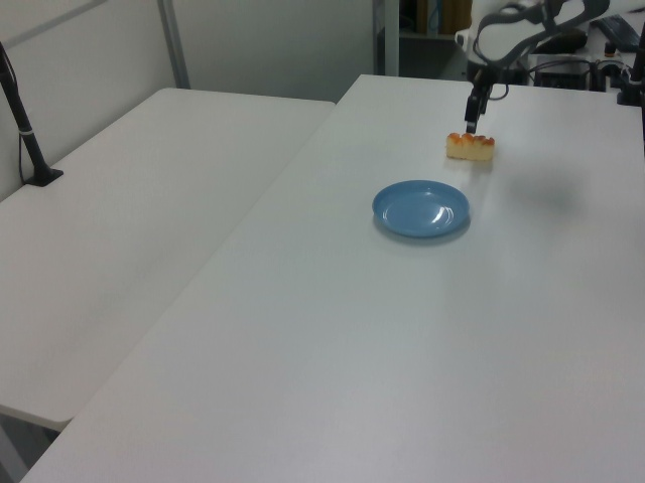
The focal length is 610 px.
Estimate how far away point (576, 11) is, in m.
1.021
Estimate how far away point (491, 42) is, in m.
1.138
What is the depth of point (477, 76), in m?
1.325
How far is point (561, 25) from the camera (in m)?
1.049
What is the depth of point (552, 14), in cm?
104.7
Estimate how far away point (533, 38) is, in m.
1.091
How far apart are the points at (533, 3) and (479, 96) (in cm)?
23.7
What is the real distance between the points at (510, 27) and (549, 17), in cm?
7.4
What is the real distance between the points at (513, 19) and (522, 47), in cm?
5.3
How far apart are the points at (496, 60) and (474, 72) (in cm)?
16.8
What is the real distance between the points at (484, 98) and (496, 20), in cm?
25.7
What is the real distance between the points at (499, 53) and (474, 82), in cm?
19.5
